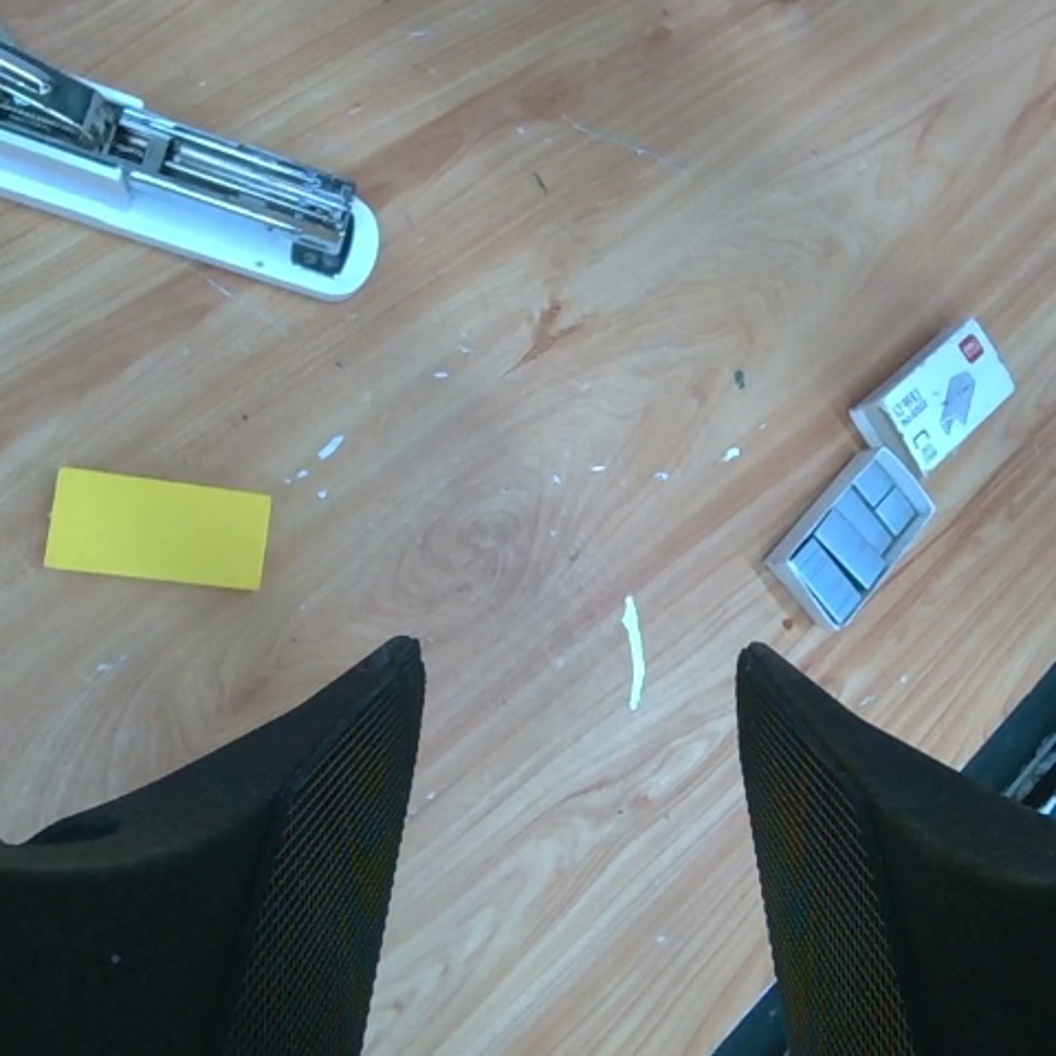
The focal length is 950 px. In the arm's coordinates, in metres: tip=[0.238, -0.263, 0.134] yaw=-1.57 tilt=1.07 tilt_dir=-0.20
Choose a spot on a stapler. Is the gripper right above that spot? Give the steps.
Stapler: at (53, 141)
Where the gripper would land: (424, 667)
Offset right in the image ≈ -0.099 m
Offset up in the image ≈ 0.115 m
Image right, in the arm's axes = (cos(yaw), sin(yaw)) = (cos(-1.57), sin(-1.57)) = (0.001, -1.000)
Image up, in the arm's axes = (-sin(yaw), cos(yaw)) = (1.000, 0.001)
Move = offset right × image right + offset up × image up = -0.099 × (0.001, -1.000) + 0.115 × (1.000, 0.001) = (0.115, 0.099) m
New position = tip + move = (0.238, -0.263) + (0.115, 0.099) = (0.353, -0.164) m
Length of the move = √(0.115² + 0.099²) = 0.152 m
Lined up (within 0.02 m)? 0.152 ≥ 0.02, so no
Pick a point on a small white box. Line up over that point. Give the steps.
Small white box: at (949, 390)
Where the gripper would land: (424, 667)
Offset right in the image ≈ 0.170 m
Offset up in the image ≈ 0.096 m
Image right, in the arm's axes = (cos(yaw), sin(yaw)) = (cos(-1.57), sin(-1.57)) = (0.001, -1.000)
Image up, in the arm's axes = (-sin(yaw), cos(yaw)) = (1.000, 0.001)
Move = offset right × image right + offset up × image up = 0.170 × (0.001, -1.000) + 0.096 × (1.000, 0.001) = (0.096, -0.170) m
New position = tip + move = (0.238, -0.263) + (0.096, -0.170) = (0.334, -0.433) m
Length of the move = √(0.096² + (-0.170)²) = 0.195 m
Lined up before the move (within 0.02 m)? 0.195 ≥ 0.02, so no
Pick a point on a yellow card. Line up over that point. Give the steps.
Yellow card: at (146, 529)
Where the gripper would land: (424, 667)
Offset right in the image ≈ -0.073 m
Offset up in the image ≈ 0.031 m
Image right, in the arm's axes = (cos(yaw), sin(yaw)) = (cos(-1.57), sin(-1.57)) = (0.001, -1.000)
Image up, in the arm's axes = (-sin(yaw), cos(yaw)) = (1.000, 0.001)
Move = offset right × image right + offset up × image up = -0.073 × (0.001, -1.000) + 0.031 × (1.000, 0.001) = (0.031, 0.073) m
New position = tip + move = (0.238, -0.263) + (0.031, 0.073) = (0.269, -0.190) m
Length of the move = √(0.031² + 0.073²) = 0.079 m
Lined up before the move (within 0.02 m)? 0.079 ≥ 0.02, so no
